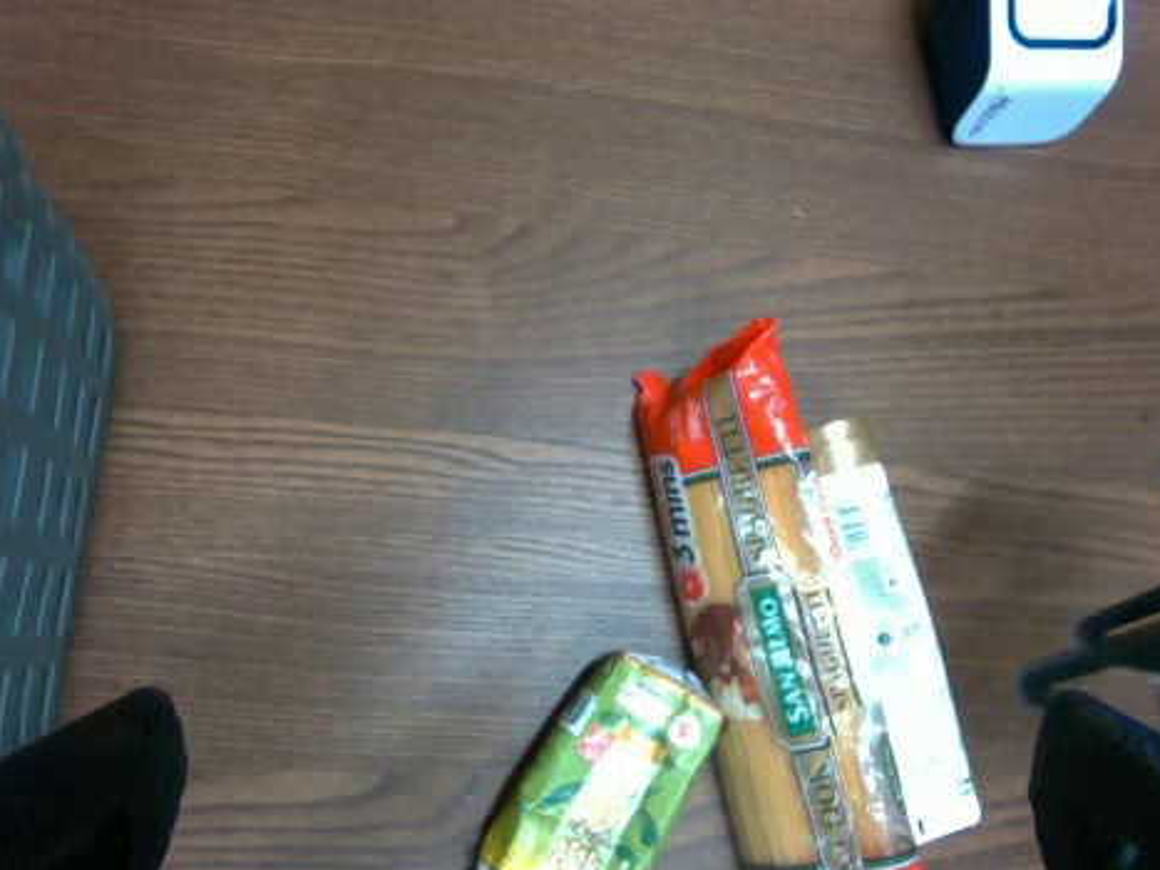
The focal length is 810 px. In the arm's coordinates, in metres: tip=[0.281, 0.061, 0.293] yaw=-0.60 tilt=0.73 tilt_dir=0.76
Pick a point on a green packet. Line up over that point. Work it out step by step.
Green packet: at (577, 833)
Where the gripper would land: (471, 674)
Gap right in the picture ≈ 0.047 m
Gap up in the picture ≈ -0.066 m
Picture right, in the arm's axes = (cos(yaw), sin(yaw)) = (cos(-0.60), sin(-0.60)) = (0.825, -0.565)
Picture up, in the arm's axes = (-sin(yaw), cos(yaw)) = (0.565, 0.825)
Move = gap right × picture right + gap up × picture up = 0.047 × (0.825, -0.565) + (-0.066) × (0.565, 0.825) = (0.001, -0.081) m
Target = tip + move = (0.281, 0.061) + (0.001, -0.081) = (0.282, -0.020) m
Distance to move = √(0.001² + (-0.081)²) = 0.081 m
Lined up before moving (within 0.02 m)? 0.081 ≥ 0.02, so no
